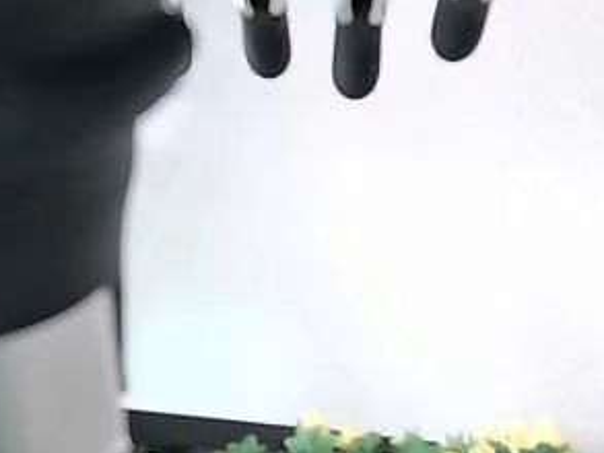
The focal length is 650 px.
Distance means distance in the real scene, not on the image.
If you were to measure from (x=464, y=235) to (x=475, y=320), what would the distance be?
130mm

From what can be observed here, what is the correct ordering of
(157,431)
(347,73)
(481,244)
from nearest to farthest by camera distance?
(347,73) → (157,431) → (481,244)

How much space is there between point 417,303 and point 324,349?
23.9 centimetres

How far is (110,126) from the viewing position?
0.071 m

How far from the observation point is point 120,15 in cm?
6.5

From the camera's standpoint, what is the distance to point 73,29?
0.205ft

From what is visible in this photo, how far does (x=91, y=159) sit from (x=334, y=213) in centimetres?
119.6

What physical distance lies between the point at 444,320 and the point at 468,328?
0.165 feet

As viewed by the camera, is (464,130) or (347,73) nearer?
(347,73)

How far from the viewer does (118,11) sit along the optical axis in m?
0.065

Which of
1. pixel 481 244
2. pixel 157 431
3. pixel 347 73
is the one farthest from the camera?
pixel 481 244

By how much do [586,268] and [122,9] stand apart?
809 millimetres

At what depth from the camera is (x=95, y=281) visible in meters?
0.086

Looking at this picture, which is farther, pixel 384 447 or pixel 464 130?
pixel 464 130

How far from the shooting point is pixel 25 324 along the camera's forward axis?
8.2 centimetres

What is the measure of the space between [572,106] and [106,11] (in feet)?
2.937

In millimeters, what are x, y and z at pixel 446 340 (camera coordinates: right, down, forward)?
(207, 165, 941)

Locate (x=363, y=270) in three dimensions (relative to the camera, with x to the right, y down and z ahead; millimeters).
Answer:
(110, 79, 1148)

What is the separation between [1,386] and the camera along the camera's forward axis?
87 millimetres

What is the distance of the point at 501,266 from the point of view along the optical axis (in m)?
0.894

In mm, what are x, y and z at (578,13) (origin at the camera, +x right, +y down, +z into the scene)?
(373, -288, 899)

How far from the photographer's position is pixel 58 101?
65mm
